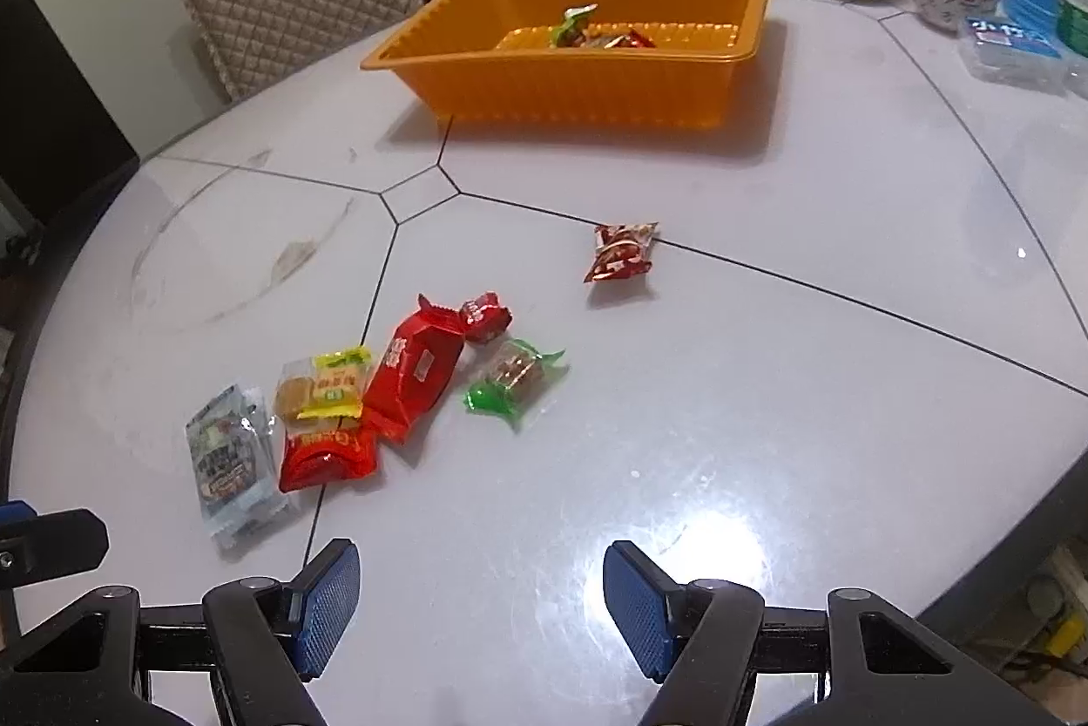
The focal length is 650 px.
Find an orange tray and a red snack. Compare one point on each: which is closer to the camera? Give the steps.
Orange tray: pixel (475, 56), depth ≈ 38.3 cm
Red snack: pixel (344, 453), depth ≈ 29.1 cm
Depths: 29.1 < 38.3
Closer to the camera: red snack
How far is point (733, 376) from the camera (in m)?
0.27
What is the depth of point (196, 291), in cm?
44.2
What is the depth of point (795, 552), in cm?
22.1
